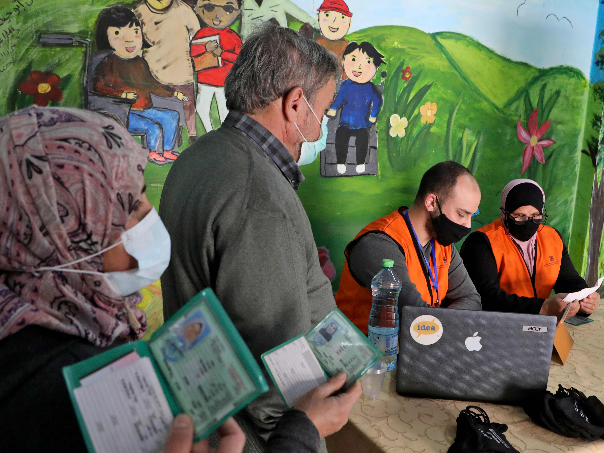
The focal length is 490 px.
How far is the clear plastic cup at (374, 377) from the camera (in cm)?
150.3
